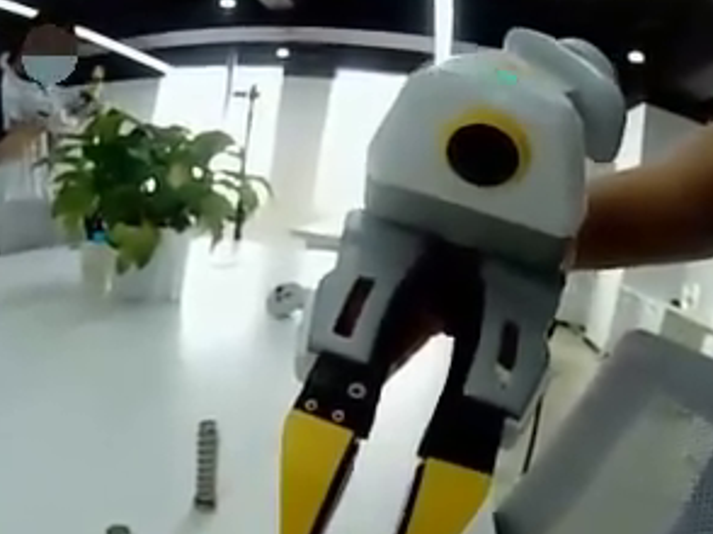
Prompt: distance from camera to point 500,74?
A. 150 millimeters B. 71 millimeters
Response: A

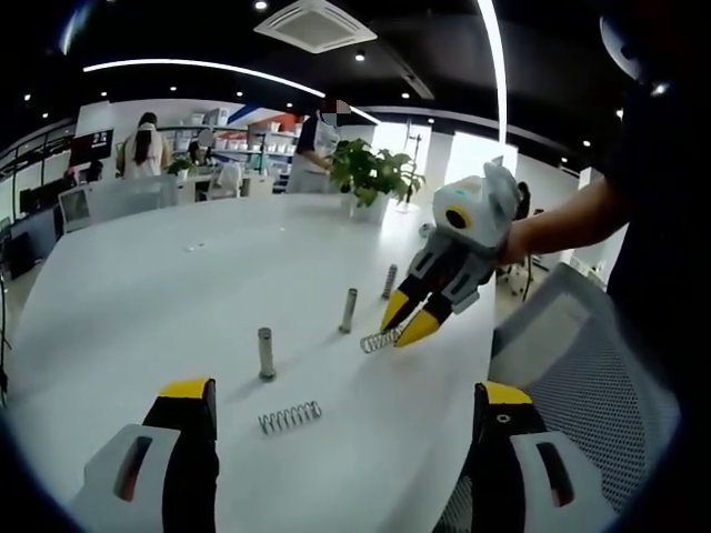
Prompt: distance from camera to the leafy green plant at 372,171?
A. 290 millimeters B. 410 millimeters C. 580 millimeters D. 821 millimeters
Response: D

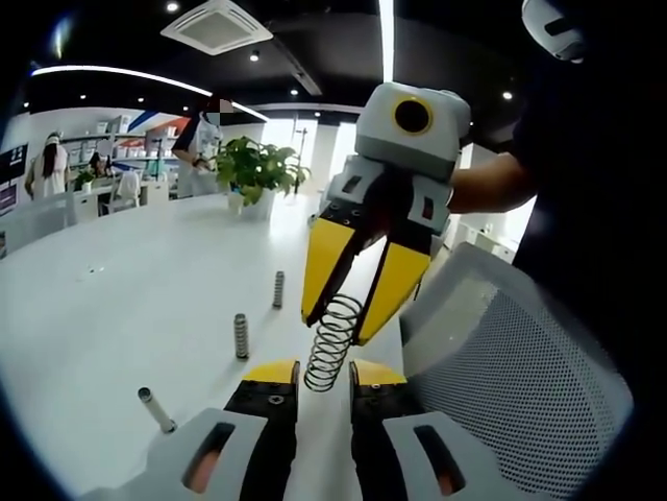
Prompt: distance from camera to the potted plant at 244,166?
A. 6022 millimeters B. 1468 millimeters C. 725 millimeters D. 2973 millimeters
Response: C

